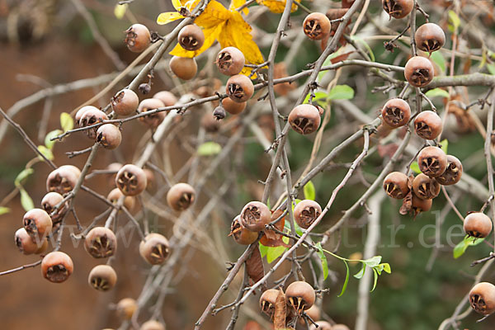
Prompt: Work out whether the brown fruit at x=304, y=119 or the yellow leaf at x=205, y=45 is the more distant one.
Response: the yellow leaf

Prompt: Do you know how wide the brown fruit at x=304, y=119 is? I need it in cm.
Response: 2.7 cm

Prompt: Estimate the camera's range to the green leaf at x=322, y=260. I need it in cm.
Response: 72.3 cm

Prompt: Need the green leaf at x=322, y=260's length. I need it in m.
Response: 0.033 m

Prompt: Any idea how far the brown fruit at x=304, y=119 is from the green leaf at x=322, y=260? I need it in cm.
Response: 13.5 cm

